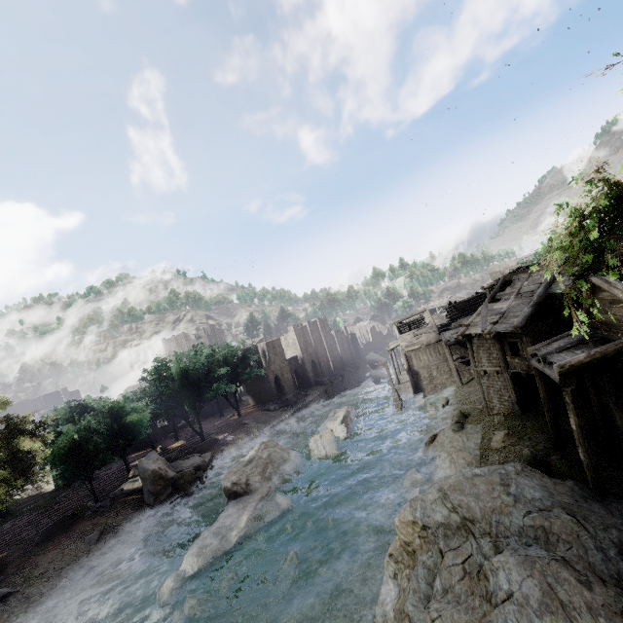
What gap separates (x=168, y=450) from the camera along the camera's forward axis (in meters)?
39.7

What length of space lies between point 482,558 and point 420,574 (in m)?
2.19

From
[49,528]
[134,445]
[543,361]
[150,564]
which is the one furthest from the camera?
[134,445]

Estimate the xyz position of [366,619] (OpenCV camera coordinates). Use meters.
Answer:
(2.18, 12.23, 12.37)

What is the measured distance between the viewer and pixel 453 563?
9.71 meters

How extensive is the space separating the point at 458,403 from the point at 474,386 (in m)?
4.29

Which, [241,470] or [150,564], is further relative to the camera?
[241,470]

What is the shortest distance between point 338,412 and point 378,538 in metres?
22.2

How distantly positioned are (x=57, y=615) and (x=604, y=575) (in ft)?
80.5

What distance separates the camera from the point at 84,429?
27.1m

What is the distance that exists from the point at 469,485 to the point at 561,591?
4.50 metres

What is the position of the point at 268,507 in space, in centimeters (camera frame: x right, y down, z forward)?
(-298, 1348, 2141)

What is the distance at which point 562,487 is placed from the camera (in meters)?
11.4

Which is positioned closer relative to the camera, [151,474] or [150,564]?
[150,564]

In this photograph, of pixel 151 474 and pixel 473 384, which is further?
pixel 473 384

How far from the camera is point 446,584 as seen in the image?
9281mm

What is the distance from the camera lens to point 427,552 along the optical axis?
11.0 m

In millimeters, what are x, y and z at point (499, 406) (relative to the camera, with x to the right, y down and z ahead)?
(13426, 6765, 22203)

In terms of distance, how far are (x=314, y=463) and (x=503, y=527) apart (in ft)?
70.5

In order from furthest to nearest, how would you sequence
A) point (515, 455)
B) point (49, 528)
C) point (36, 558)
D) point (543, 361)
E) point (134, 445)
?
point (134, 445) → point (49, 528) → point (36, 558) → point (515, 455) → point (543, 361)

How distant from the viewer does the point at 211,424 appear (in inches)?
1889

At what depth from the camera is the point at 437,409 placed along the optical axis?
3120cm

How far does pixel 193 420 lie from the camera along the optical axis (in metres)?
53.9
